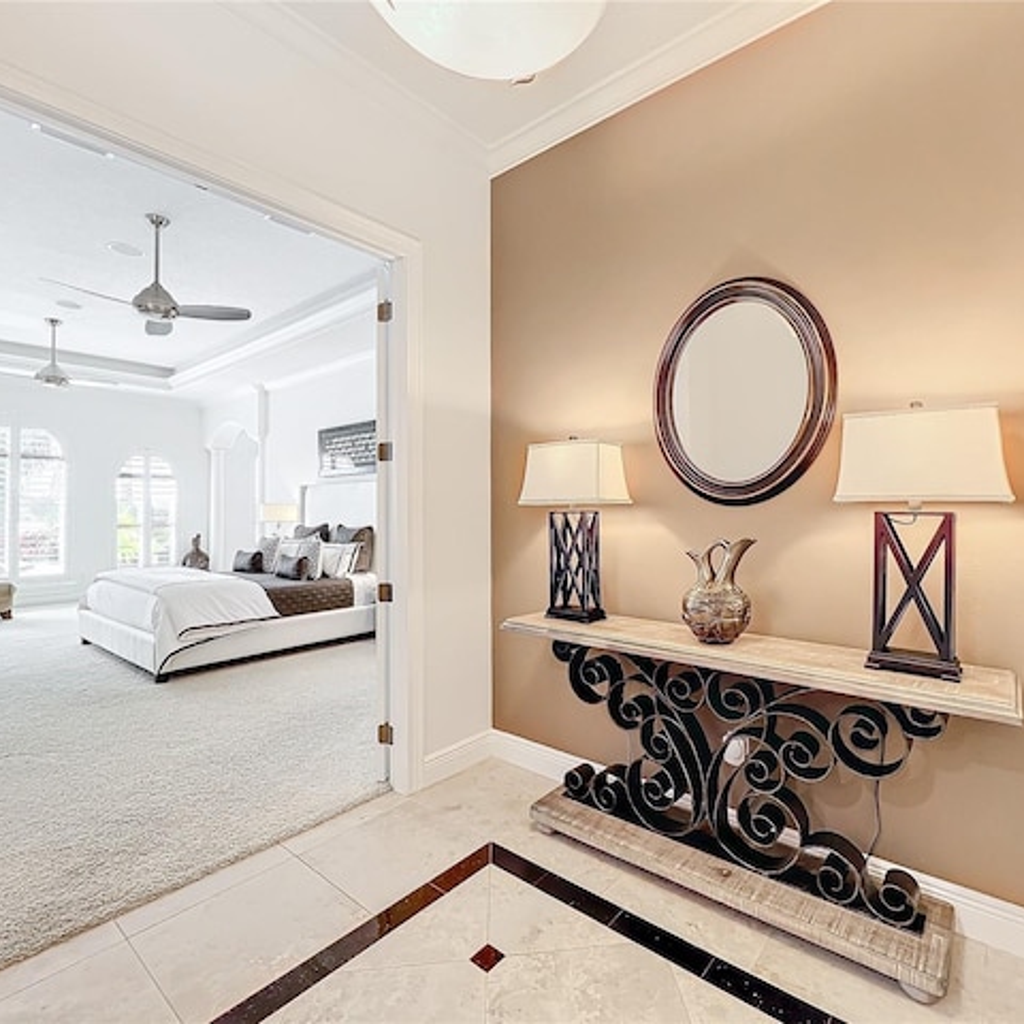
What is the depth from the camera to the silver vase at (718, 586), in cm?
187.6
